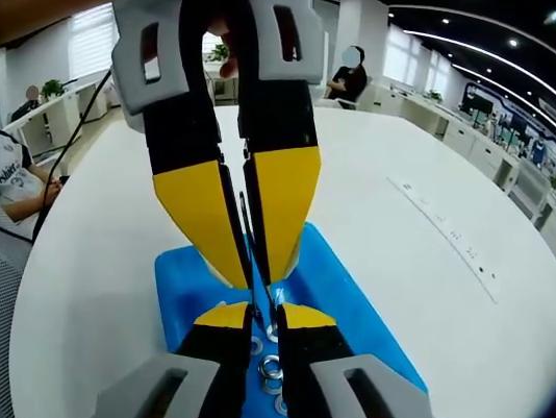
(1) Estimate the extra distance from the camera to the point at (169, 316) compared with the point at (258, 73). [centimetres] A rough figure will do. Return JSON.
Solution: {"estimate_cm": 5}
(2) Estimate the extra distance from the camera to the point at (411, 60) compared with the point at (447, 231). [centimetres] A rough figure will do. Return JSON.
Solution: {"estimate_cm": 337}
(3) Estimate the extra distance from the camera to the point at (217, 289) compared with the point at (190, 196). [centimetres] A rough figure will do. Return JSON.
Solution: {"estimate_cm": 10}
